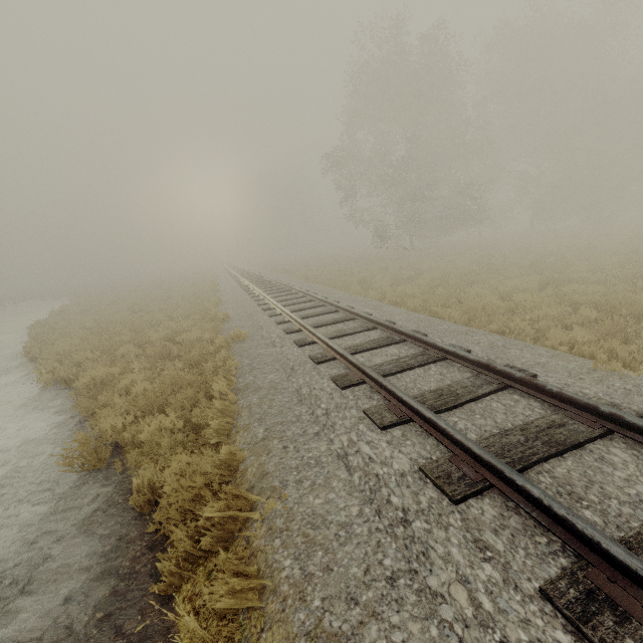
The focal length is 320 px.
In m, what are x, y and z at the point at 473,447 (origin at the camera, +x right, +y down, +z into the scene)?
(1.42, 1.18, 3.00)

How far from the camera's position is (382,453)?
3.45 metres

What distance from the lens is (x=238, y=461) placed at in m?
4.14

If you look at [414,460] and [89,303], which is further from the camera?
[89,303]

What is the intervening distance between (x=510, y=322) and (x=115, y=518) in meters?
8.31

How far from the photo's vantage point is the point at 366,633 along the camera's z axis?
2.05 metres

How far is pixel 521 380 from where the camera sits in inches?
164

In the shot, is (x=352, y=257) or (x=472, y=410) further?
(x=352, y=257)

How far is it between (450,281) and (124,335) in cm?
1371

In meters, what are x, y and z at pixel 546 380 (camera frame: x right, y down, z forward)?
(3.09, 0.81, 4.43)

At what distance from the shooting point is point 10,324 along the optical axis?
1003 inches

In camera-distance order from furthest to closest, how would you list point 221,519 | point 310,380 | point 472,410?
1. point 310,380
2. point 472,410
3. point 221,519

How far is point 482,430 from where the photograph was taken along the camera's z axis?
359cm

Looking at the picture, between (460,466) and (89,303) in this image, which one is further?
(89,303)

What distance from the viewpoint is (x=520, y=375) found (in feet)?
13.8

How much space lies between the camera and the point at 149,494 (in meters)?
4.06

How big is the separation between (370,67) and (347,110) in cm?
553

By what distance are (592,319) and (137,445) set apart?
32.0ft

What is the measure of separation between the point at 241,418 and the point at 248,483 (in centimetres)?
147

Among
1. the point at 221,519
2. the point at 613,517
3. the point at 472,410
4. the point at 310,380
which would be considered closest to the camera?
the point at 613,517

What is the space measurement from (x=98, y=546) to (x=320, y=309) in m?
8.01

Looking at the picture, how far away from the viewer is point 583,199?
28859 millimetres
